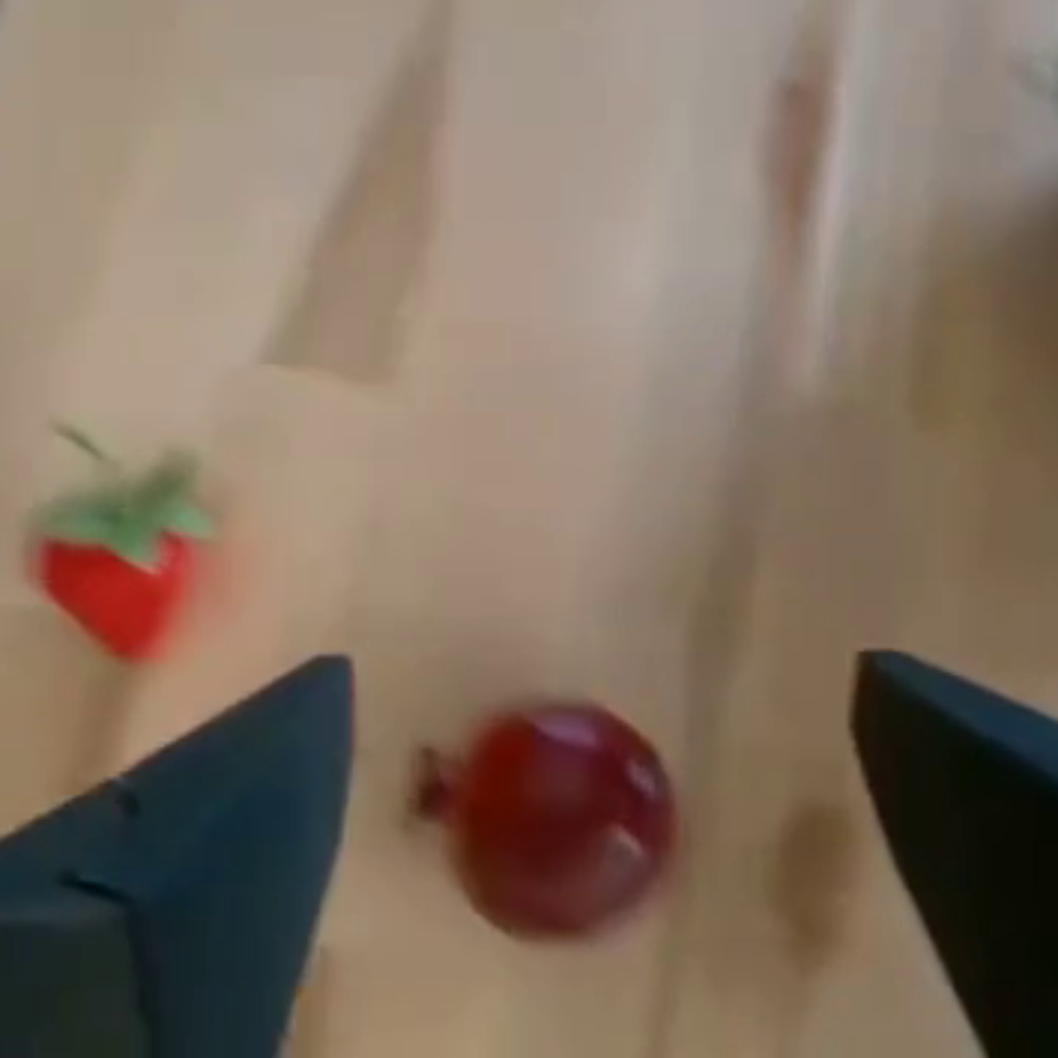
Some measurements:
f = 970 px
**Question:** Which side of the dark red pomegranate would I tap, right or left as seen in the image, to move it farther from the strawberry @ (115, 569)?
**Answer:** left

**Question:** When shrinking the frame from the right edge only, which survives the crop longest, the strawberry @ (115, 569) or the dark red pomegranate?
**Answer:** the strawberry

